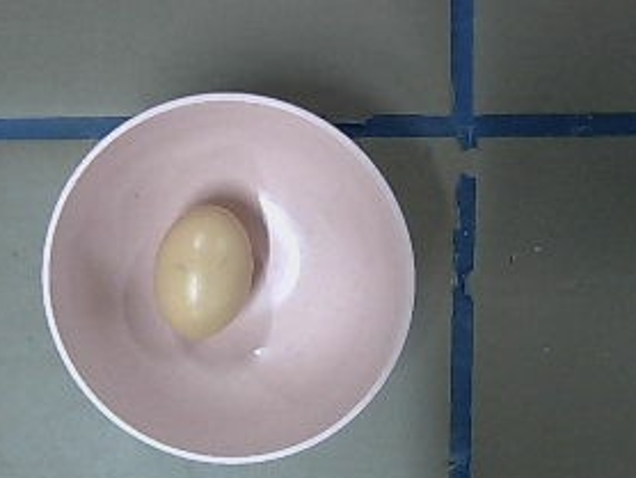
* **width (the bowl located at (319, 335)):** 14.7 cm
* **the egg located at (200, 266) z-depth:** 44.5 cm
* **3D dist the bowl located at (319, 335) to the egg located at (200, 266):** 6.3 cm
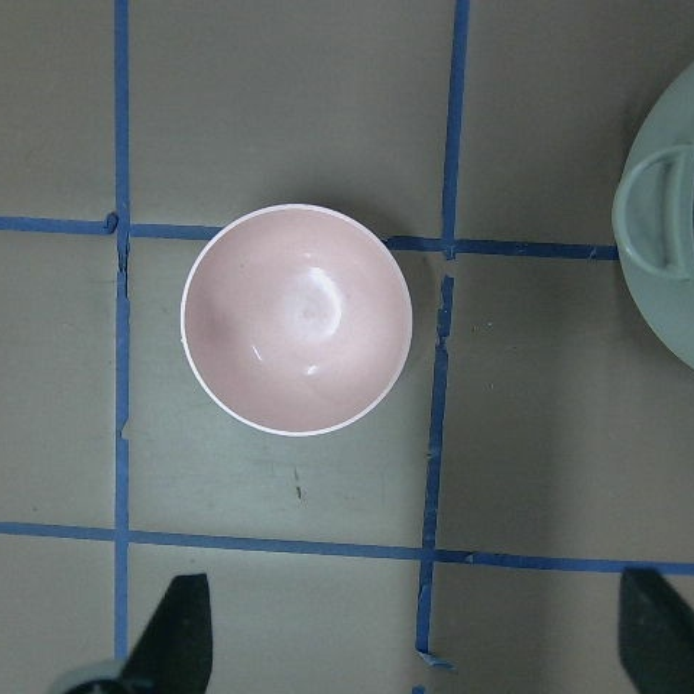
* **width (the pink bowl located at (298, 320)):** 14.6 cm
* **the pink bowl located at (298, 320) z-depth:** 48.5 cm
